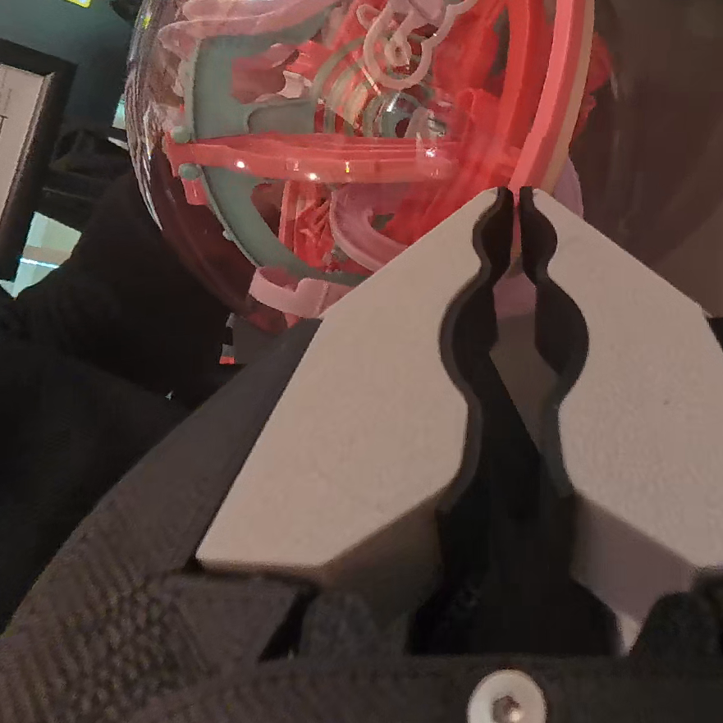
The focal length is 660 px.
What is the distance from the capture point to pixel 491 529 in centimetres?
25.4

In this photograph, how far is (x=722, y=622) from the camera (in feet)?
0.19

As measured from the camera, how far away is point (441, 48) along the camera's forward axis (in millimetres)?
143

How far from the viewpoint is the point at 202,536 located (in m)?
0.07

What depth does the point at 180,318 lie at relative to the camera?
466 mm

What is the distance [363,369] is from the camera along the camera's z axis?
90 millimetres

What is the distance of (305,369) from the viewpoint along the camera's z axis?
9.1cm
